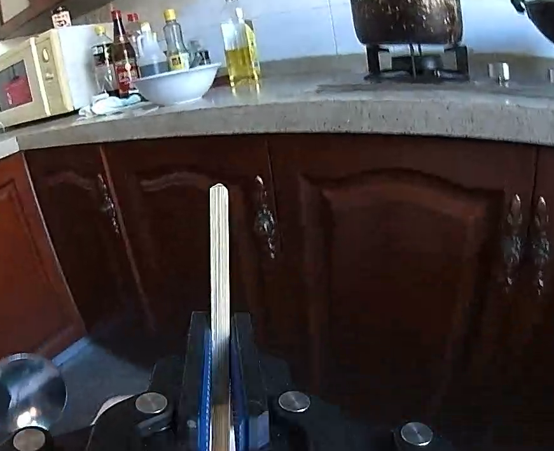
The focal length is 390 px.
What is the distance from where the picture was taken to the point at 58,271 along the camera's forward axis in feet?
3.572

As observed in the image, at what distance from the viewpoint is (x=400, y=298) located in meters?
0.606

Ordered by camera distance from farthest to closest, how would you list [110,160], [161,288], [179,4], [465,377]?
[179,4]
[161,288]
[110,160]
[465,377]

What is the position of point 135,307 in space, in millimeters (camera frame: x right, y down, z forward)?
(-371, 220, 976)

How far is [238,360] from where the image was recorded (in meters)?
0.096

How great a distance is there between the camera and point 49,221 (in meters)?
1.007

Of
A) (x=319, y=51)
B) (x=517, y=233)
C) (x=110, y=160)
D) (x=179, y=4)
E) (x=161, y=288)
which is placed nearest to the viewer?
(x=517, y=233)

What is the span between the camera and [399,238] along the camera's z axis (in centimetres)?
56.6

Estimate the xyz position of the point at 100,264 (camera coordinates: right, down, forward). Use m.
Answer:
(-0.467, 0.104, 0.968)

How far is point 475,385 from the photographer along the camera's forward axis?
0.594 m

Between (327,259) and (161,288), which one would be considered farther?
(161,288)

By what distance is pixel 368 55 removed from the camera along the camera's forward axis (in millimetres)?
732

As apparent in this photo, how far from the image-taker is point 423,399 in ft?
2.175

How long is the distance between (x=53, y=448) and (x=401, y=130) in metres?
0.495

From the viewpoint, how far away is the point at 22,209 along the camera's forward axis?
3.121 feet

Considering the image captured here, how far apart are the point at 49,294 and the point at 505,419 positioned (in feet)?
4.125

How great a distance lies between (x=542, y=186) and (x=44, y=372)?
1.815 feet

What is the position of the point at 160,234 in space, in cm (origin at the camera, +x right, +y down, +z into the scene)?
(-24.4, 2.0, 80.4)

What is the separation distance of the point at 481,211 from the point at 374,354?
326 millimetres

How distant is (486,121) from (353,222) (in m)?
0.253

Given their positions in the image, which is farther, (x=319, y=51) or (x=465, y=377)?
(x=319, y=51)

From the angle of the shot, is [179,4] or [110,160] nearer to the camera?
[110,160]

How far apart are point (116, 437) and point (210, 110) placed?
57.9cm
